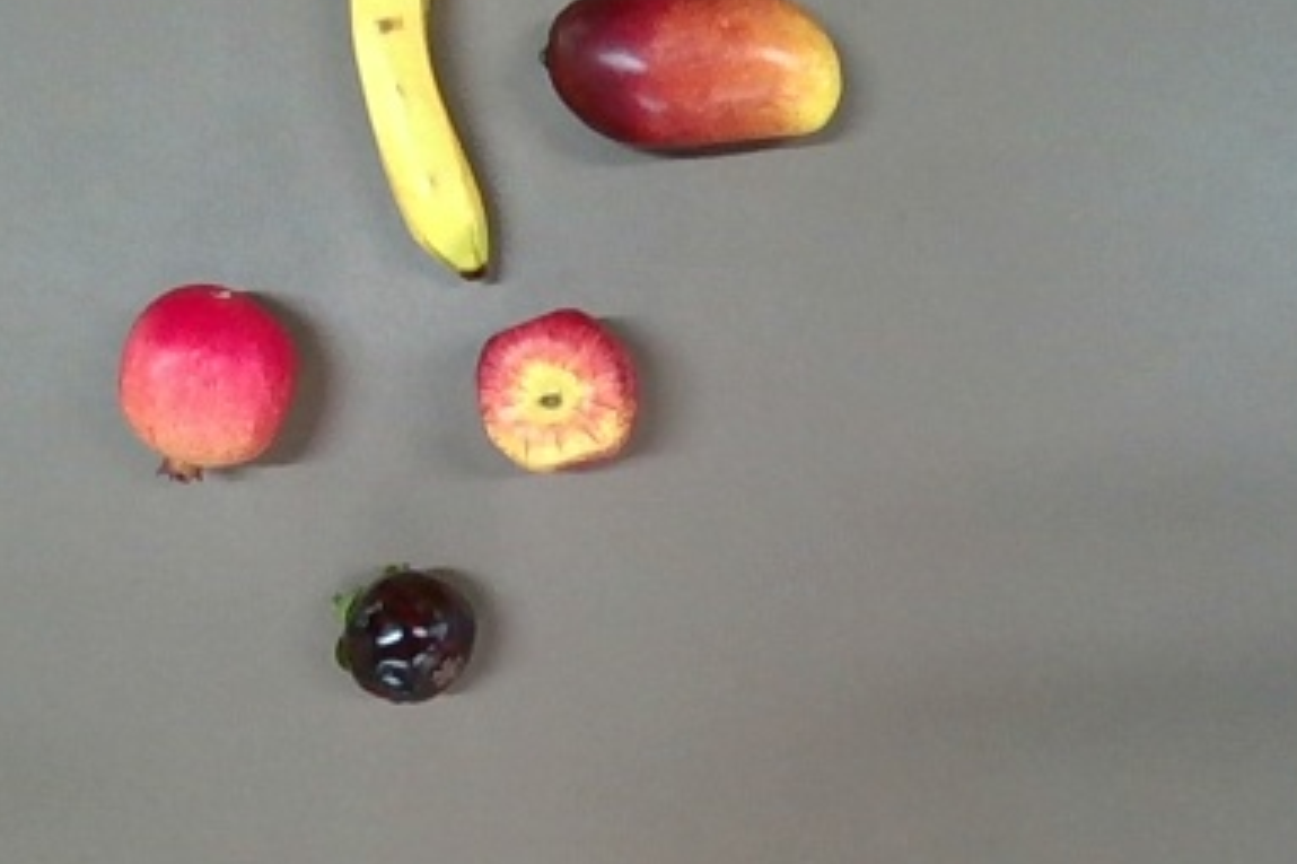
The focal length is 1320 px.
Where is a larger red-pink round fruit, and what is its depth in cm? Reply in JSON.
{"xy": [204, 377], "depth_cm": 55.0}
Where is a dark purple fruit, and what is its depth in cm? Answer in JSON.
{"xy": [404, 635], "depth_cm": 58.7}
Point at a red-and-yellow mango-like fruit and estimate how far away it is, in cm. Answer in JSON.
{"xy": [695, 62], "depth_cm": 52.4}
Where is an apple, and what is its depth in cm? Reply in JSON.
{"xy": [560, 391], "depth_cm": 54.9}
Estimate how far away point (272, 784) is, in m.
0.658
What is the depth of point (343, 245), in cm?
60.3
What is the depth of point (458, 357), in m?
0.609
